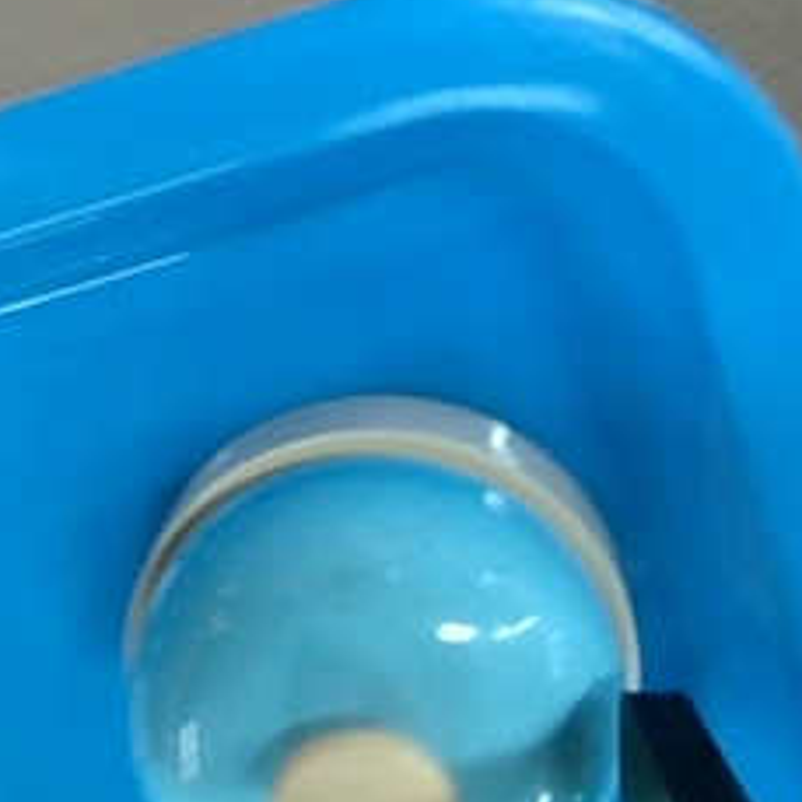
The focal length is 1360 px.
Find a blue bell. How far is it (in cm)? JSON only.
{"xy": [383, 674], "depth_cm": 14.2}
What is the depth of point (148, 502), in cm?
18.3
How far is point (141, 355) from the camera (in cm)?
17.9
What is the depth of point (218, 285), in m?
0.18
